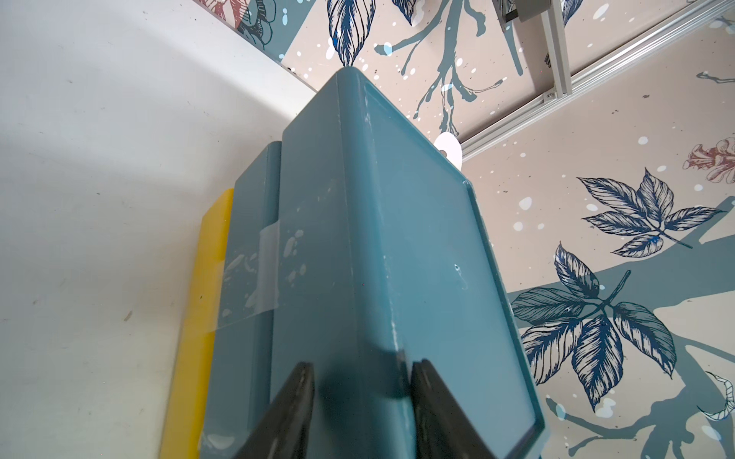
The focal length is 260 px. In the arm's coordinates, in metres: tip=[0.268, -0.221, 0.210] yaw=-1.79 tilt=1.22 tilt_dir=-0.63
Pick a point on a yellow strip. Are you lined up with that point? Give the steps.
Yellow strip: pixel (190, 384)
Going straight down, the gripper lands at: (363, 370)
Error right in the image ≈ -0.009 m
Error up in the image ≈ -0.001 m
Image right, in the arm's axes = (cos(yaw), sin(yaw)) = (cos(-1.79), sin(-1.79)) = (-0.217, -0.976)
Image up, in the arm's axes = (-sin(yaw), cos(yaw)) = (0.976, -0.217)
Move = error right × image right + error up × image up = -0.009 × (-0.217, -0.976) + (-0.001) × (0.976, -0.217) = (0.001, 0.009) m
Goal = tip + move = (0.268, -0.221) + (0.001, 0.009) = (0.269, -0.212) m
Distance to move = √(0.001² + 0.009²) = 0.009 m
Lined up (within 0.02 m)? 0.009 < 0.02, so yes
